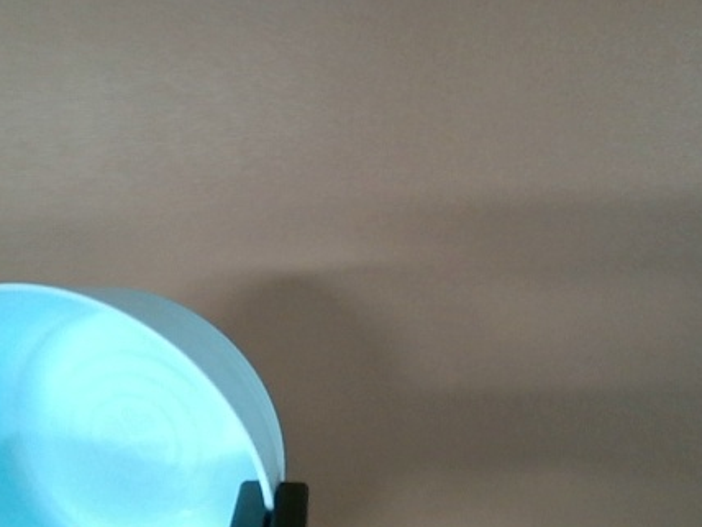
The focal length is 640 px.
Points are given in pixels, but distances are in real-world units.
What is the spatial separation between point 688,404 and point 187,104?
0.745 feet

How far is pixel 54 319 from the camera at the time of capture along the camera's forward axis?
184 millimetres

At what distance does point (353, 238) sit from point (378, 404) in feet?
0.224

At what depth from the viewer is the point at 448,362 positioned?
25.3 cm

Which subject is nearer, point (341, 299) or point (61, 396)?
point (61, 396)

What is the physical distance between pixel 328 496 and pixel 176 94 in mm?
175

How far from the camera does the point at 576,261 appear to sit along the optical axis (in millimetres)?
246

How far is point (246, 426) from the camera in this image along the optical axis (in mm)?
143

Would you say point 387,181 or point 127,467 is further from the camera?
point 387,181

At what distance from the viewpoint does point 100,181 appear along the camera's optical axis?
0.829ft

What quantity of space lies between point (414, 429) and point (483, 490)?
0.038 metres

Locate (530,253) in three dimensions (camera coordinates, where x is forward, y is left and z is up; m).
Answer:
(0.246, -0.068, 0.004)

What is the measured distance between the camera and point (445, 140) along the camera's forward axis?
9.55 inches

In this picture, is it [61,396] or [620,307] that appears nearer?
[61,396]

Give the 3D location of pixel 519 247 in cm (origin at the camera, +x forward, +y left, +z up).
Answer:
(24.6, -6.4, 0.6)

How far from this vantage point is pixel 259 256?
0.828ft

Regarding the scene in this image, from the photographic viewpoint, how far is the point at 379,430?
259 millimetres

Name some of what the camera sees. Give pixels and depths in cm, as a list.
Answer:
- blue bowl [38, 452]: 19.2 cm
- table [528, 140]: 24.1 cm
